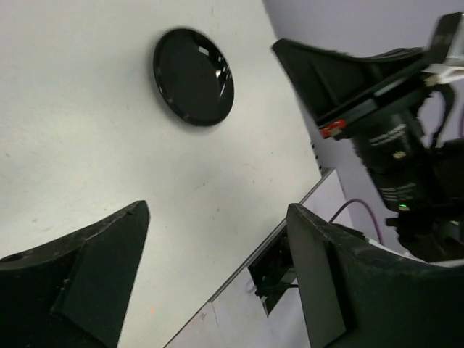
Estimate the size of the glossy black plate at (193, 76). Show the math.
Actual size: about 14.7 cm
Opposite edges: (166, 33), (220, 121)
Size in pixels = sqrt((220 - 166)^2 + (121 - 33)^2) = 103 px
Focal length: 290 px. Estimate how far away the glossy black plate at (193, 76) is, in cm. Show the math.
Distance from the camera = focal length * actual size / size in pixels = 290 * 14.7 / 103 = 41.4 cm
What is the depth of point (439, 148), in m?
0.253
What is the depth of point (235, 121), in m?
0.501
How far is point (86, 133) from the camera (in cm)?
32.6
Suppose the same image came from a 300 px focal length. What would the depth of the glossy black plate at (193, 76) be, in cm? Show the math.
Distance from the camera = focal length * actual size / size in pixels = 300 * 14.7 / 103 = 42.8 cm
